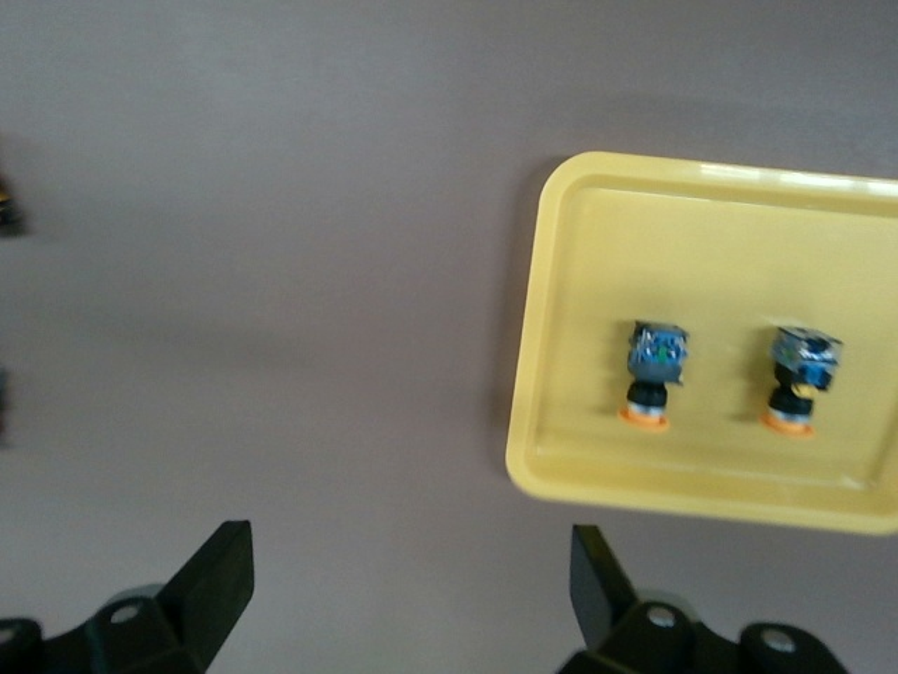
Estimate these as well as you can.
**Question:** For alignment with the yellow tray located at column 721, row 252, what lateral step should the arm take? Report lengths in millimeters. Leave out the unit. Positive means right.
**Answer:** 211

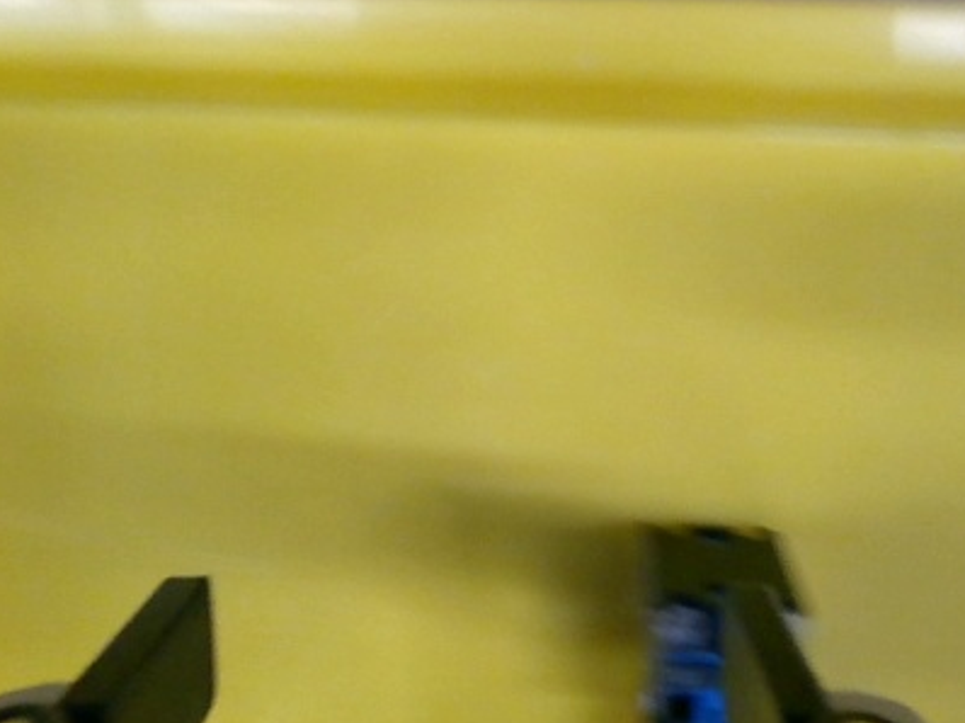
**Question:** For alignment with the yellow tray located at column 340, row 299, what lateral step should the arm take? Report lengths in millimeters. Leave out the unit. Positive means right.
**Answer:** -31

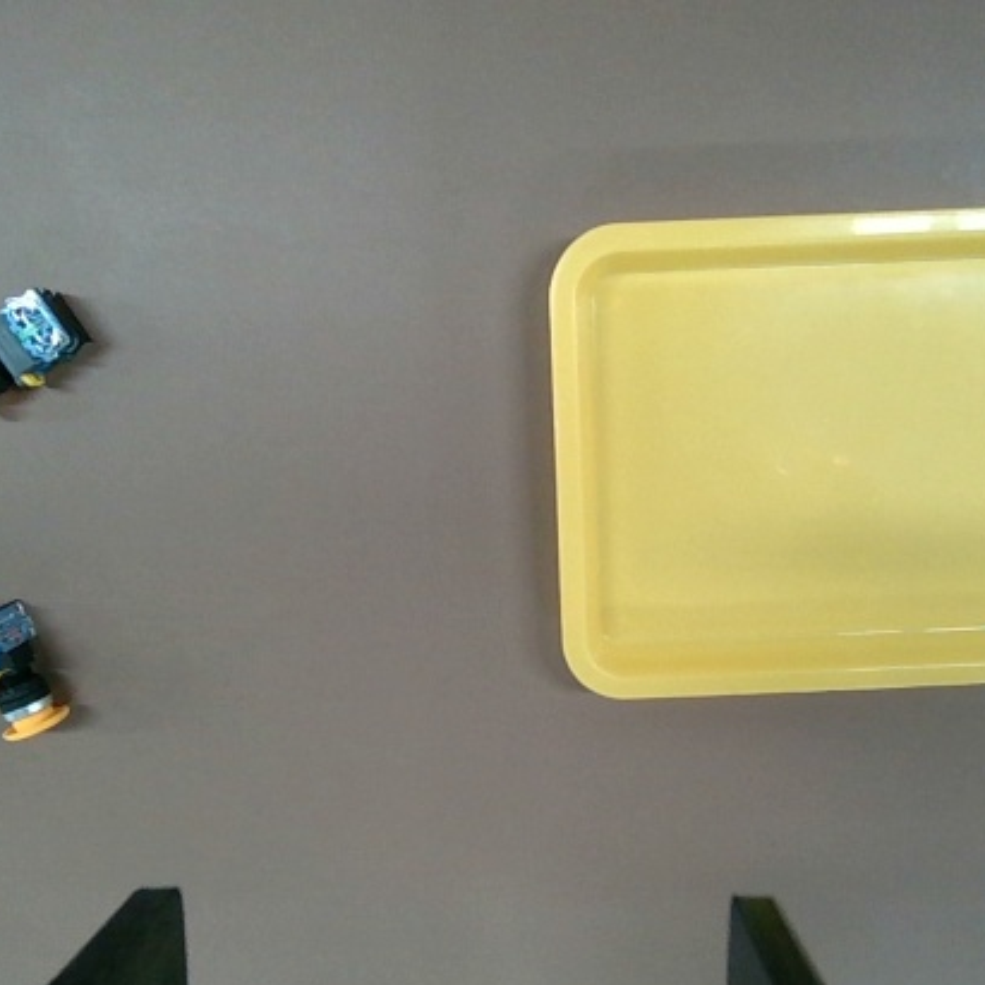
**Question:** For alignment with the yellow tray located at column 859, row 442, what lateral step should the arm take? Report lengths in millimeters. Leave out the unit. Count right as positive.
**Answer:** 206

